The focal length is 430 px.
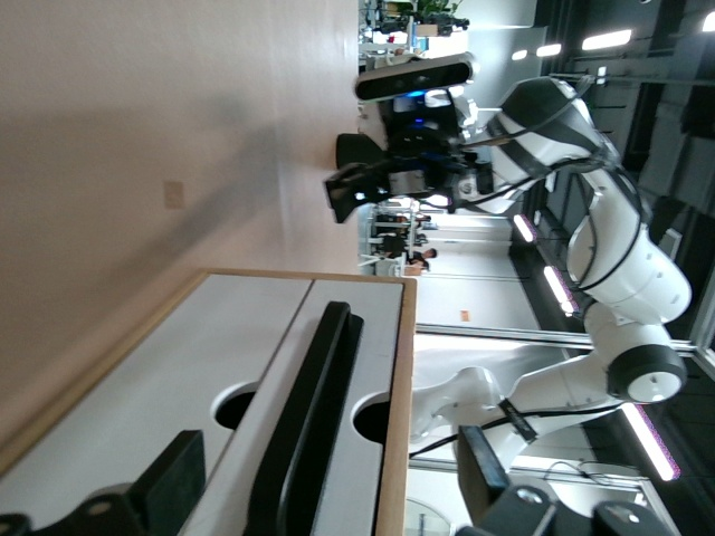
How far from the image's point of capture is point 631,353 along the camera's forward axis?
63.5cm

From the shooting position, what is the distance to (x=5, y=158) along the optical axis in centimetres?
21.5

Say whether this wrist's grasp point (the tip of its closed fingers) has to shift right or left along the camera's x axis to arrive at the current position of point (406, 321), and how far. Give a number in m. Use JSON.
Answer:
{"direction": "right", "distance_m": 0.044}

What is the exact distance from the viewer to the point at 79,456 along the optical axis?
223 mm

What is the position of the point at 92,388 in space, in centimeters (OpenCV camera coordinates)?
(-16.9, 7.2, 27.0)

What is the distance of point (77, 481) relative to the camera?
210 millimetres

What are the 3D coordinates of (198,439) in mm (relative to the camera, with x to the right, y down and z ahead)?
(-55, 56, 145)

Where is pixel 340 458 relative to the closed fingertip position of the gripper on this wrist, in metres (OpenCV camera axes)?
(0.000, 0.031, 0.052)

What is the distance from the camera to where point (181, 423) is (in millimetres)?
242

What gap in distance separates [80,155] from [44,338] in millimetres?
111

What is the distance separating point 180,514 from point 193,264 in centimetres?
30.4

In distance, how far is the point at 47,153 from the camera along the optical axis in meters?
0.24

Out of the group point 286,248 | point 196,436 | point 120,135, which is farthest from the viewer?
point 286,248

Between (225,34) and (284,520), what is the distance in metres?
0.45

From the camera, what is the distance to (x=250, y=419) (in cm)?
24.2

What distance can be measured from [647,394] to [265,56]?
72.0cm

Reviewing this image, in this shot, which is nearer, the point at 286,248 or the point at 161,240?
the point at 161,240

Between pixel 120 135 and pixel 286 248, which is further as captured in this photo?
pixel 286 248

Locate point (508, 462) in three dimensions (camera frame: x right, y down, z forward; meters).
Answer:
(0.273, 0.351, 0.795)

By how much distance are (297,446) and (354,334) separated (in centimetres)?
12.7

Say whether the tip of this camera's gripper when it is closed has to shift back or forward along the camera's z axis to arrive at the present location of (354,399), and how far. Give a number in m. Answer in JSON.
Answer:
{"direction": "forward", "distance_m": 0.089}

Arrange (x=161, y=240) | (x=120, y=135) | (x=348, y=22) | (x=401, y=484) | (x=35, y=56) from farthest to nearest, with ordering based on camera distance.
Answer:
(x=348, y=22), (x=161, y=240), (x=120, y=135), (x=35, y=56), (x=401, y=484)

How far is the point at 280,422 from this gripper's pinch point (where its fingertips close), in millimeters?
42

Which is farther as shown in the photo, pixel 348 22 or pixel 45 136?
pixel 348 22

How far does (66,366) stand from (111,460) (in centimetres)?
7.6

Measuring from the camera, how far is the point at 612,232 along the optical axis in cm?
59.1

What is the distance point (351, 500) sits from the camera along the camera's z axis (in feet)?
0.64
